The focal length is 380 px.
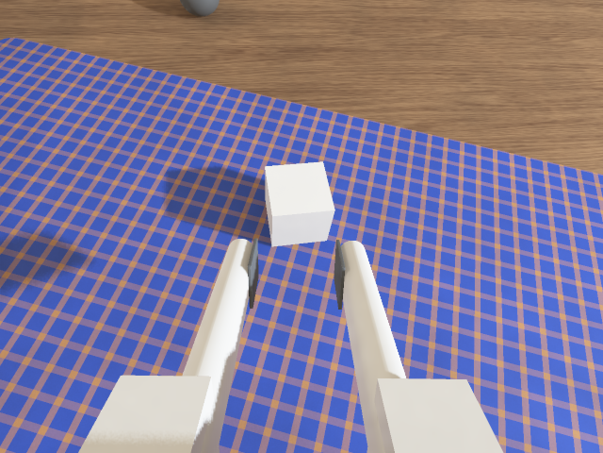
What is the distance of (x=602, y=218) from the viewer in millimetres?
310

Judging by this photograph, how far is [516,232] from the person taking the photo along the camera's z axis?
11.66 inches

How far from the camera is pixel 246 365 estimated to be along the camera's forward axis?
23.1 centimetres

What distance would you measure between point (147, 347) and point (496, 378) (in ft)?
0.713

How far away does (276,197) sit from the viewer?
24.7 centimetres

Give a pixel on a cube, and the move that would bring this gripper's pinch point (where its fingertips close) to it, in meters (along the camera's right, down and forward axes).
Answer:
(298, 203), offset (0.000, -0.030, 0.071)

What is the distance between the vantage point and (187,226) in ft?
0.910

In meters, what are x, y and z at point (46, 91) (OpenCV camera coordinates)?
(-0.227, -0.120, 0.338)

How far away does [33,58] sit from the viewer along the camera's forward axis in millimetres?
359

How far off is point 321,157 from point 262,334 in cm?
15.6

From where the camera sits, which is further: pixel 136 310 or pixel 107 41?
pixel 107 41

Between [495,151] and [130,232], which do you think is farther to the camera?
[495,151]

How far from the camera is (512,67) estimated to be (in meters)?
0.407

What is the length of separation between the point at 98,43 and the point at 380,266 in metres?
0.349

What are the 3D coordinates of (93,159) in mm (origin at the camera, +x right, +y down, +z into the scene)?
(-166, -53, 302)

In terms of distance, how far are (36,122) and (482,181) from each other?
1.244 ft

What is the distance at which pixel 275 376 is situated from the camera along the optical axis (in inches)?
9.02

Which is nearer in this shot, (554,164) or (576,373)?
(576,373)
